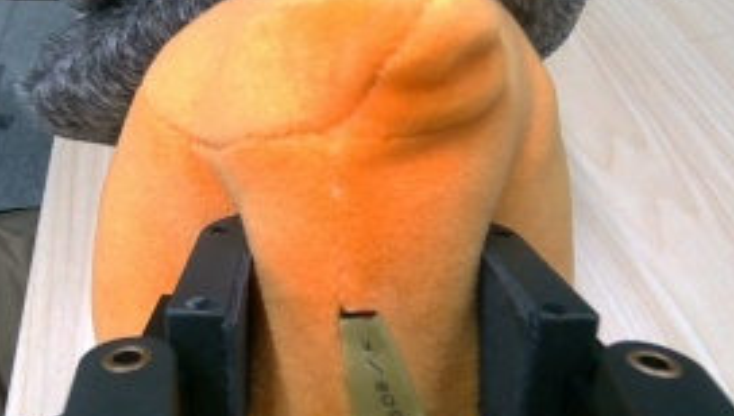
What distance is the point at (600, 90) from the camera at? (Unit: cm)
About 29.3 centimetres.
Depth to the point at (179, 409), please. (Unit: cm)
Around 5.8 centimetres.
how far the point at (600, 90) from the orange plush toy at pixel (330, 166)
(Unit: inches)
It comes to 9.7 inches.
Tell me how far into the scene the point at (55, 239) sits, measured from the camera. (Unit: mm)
Maybe 220 millimetres.
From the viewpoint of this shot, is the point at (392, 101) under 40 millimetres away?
no
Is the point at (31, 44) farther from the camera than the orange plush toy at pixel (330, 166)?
yes
